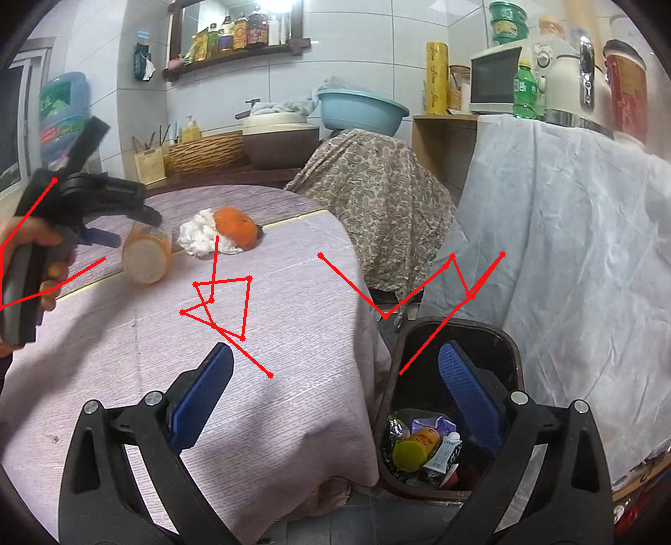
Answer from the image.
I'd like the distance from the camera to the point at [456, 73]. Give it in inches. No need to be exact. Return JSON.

{"answer_in": 30}

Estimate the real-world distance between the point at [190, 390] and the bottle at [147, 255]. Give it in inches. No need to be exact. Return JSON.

{"answer_in": 8}

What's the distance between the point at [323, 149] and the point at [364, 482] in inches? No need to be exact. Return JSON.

{"answer_in": 33}

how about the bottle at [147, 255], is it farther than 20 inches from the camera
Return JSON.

{"answer": false}

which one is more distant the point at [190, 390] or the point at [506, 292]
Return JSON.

{"answer": "point at [506, 292]"}

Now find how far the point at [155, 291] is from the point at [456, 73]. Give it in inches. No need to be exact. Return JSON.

{"answer_in": 49}

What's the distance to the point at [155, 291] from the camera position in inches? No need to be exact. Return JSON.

{"answer_in": 9}

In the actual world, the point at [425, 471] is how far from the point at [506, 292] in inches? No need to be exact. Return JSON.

{"answer_in": 16}

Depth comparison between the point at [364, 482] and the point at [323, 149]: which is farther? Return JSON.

{"answer": "point at [323, 149]"}

